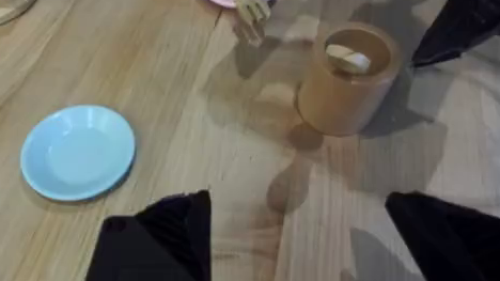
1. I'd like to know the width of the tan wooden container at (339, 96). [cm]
5.4
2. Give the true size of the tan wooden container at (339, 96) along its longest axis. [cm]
7.9
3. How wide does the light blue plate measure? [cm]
7.9
